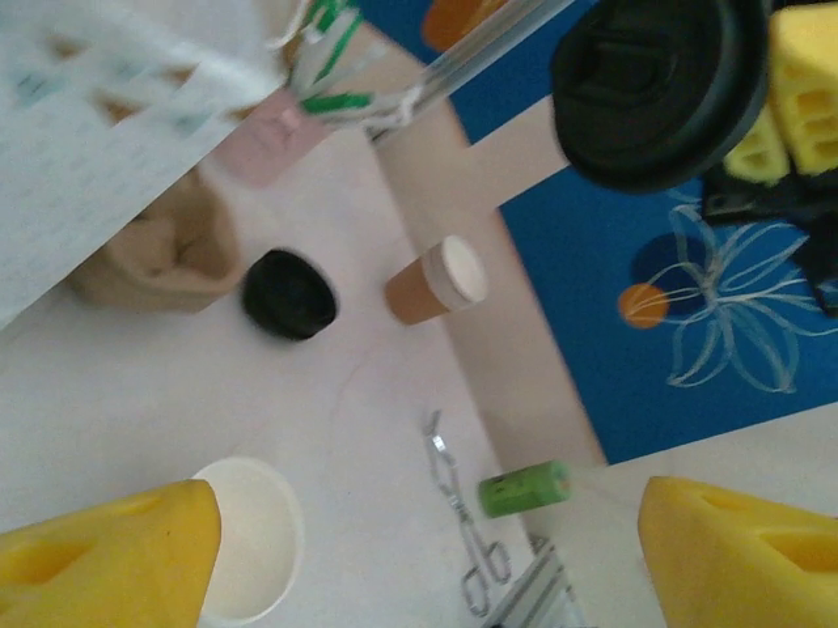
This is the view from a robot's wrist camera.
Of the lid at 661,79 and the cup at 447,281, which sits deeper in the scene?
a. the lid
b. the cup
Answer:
b. the cup
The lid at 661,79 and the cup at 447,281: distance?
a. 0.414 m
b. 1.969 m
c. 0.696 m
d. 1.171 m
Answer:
a. 0.414 m
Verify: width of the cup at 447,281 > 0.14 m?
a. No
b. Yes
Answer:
a. No
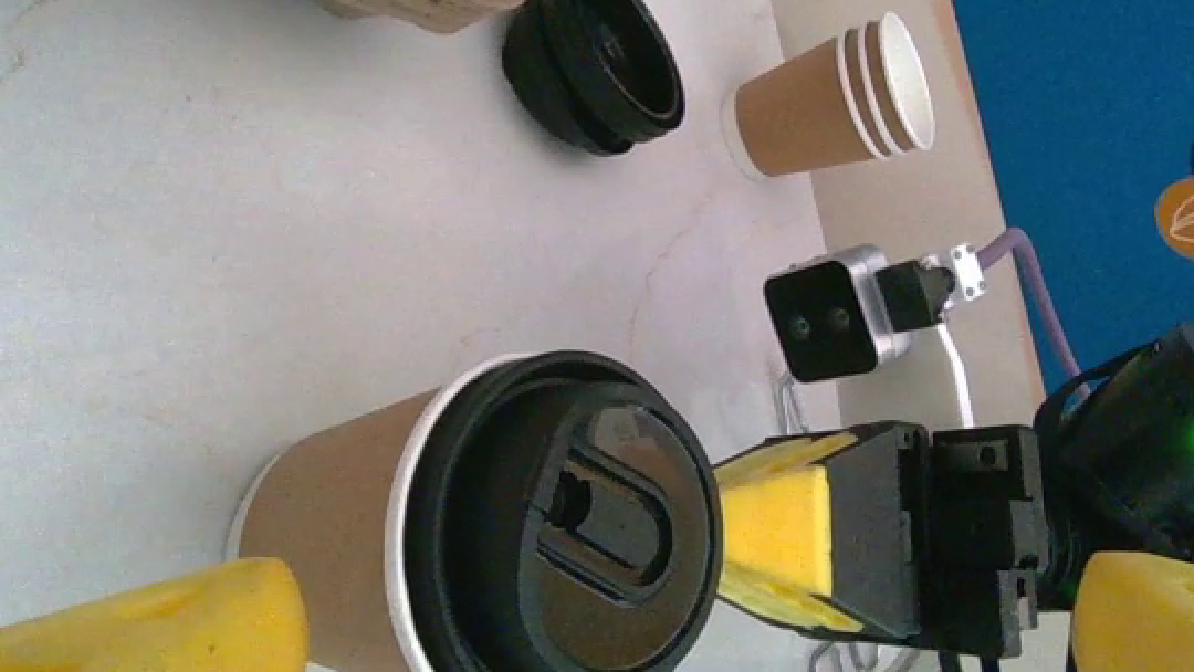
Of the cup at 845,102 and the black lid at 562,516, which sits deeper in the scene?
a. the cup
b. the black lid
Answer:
a. the cup
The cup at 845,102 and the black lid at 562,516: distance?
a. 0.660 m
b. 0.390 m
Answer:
b. 0.390 m
